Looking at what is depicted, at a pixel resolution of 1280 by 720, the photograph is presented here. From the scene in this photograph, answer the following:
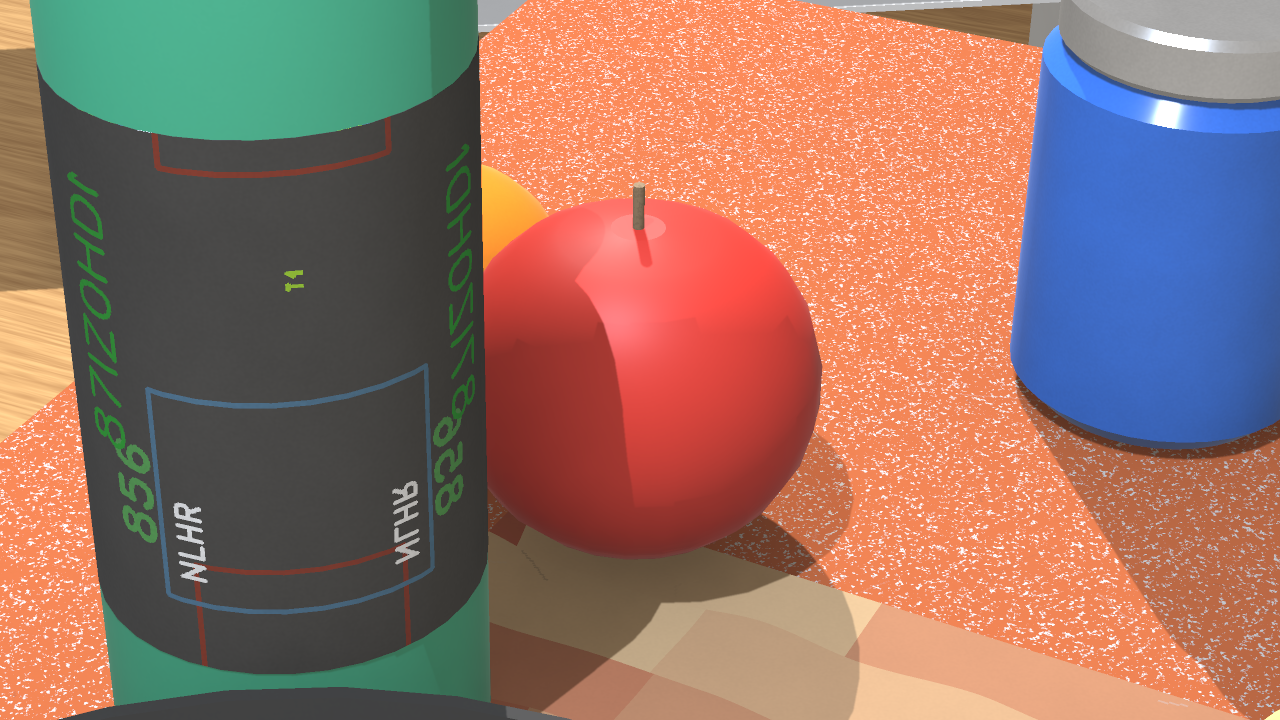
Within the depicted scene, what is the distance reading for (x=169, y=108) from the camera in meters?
0.406

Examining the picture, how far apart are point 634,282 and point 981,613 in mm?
108

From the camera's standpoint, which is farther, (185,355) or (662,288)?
(662,288)

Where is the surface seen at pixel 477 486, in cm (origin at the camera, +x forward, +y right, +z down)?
(47.9, -3.1, 2.4)

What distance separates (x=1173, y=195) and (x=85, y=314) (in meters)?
0.252

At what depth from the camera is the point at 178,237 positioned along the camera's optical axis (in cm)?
41.9

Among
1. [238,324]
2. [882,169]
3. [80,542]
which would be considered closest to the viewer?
[238,324]

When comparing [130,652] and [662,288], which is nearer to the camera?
[130,652]

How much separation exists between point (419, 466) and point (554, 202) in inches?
10.31

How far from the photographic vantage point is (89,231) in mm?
430

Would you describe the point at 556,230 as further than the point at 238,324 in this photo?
Yes

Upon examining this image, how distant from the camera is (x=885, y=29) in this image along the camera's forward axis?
812 millimetres

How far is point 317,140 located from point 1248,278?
255mm

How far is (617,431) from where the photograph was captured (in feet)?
1.707

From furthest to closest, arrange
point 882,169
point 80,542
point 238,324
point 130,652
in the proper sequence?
point 882,169
point 80,542
point 130,652
point 238,324

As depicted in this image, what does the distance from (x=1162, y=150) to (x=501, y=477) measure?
0.538 ft

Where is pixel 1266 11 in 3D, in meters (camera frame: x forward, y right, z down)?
(0.565, 0.140, -0.078)

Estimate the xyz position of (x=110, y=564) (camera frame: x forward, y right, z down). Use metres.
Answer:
(0.473, -0.099, 0.038)

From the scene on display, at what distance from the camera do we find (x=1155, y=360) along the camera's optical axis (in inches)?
23.25

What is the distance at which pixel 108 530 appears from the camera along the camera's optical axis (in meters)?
0.468

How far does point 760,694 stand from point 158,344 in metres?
0.160

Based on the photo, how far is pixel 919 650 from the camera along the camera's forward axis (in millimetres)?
540

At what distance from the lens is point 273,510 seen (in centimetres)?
44.7
